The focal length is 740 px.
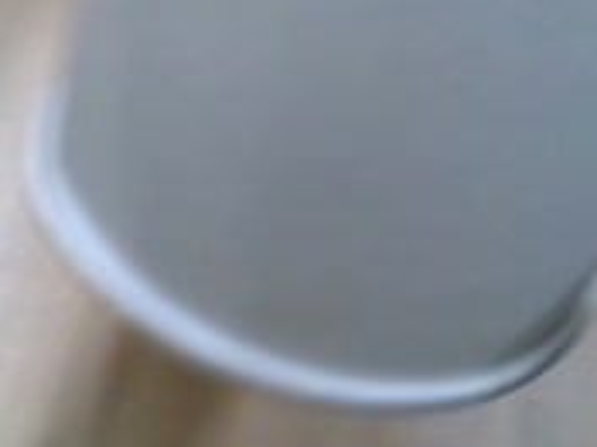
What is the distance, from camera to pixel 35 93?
177 millimetres

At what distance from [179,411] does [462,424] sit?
0.064m

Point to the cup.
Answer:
[411,90]

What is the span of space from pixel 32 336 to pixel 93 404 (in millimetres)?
19

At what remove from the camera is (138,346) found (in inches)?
6.14

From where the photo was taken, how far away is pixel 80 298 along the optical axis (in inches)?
6.18

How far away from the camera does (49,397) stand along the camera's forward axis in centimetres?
14.6

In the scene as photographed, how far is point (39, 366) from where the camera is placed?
14.8cm

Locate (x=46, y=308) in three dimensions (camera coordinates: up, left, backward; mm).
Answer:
(-18, 54, -154)

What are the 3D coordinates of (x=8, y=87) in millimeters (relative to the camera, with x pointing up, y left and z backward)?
(34, 72, -176)

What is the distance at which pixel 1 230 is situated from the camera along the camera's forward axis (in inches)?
6.25

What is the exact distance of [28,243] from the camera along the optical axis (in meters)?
0.159

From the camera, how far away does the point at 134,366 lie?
0.154 meters
